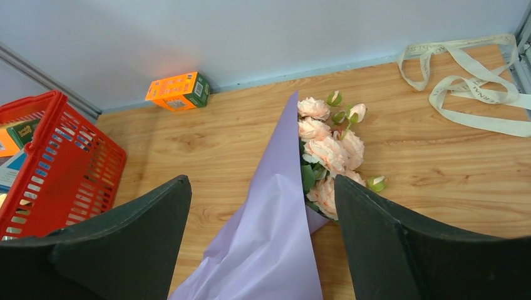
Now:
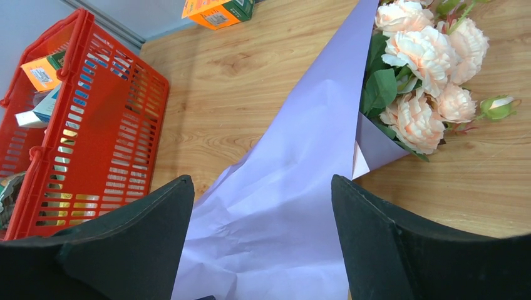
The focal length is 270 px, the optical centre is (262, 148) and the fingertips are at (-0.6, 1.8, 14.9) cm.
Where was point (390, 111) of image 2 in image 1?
[313, 192]
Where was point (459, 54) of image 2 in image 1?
[349, 152]
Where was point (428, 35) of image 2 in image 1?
[328, 143]
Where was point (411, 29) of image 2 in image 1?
[318, 138]
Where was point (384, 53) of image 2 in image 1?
[304, 153]
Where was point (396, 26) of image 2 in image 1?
[308, 136]
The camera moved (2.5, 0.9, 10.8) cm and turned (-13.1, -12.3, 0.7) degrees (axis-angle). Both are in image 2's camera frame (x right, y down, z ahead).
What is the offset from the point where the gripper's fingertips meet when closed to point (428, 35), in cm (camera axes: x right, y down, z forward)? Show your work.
Same point in image 1: (328, 143)
Lens distortion: small
Without the rotation = (328, 143) rotated by (13.1, 12.3, -0.7) degrees = (397, 75)
Shift in y = 75 − 35 = 40 px
Pixels from centre = 75 − 148 = -73 px
Depth = (focal length × move down − pixels from centre × move ahead) ÷ shift = (270 × 0.9 − (-73) × 10.8) ÷ 40 = (243 − (-788.4)) ÷ 40 = 1031.4 ÷ 40 = 25.8 cm
Right of the camera ≈ 16.1 cm
Down from the camera ≈ -11.0 cm
From the fingertips = (right, down, depth) − fingertips = (16.1, -11.0, 25.8) − (-0.6, 1.8, 14.9) = (16.7, -12.8, 10.9) cm
Between the fingers? no
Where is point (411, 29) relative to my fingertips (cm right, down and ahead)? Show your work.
Same point in image 1: (318, 138)
Lens distortion: small
Without the rotation = (318, 138) rotated by (13.1, 12.3, -0.7) degrees = (385, 70)
Shift in y = 70 − 29 = 41 px
Pixels from centre = 70 − 148 = -78 px
Depth = (focal length × move down − pixels from centre × move ahead) ÷ shift = (270 × 0.9 − (-78) × 10.8) ÷ 41 = (243 − (-842.4)) ÷ 41 = 1085.4 ÷ 41 = 26.5 cm
Right of the camera ≈ 14.8 cm
Down from the camera ≈ -11.9 cm
From the fingertips = (right, down, depth) − fingertips = (14.8, -11.9, 26.5) − (-0.6, 1.8, 14.9) = (15.4, -13.7, 11.6) cm
Between the fingers? no
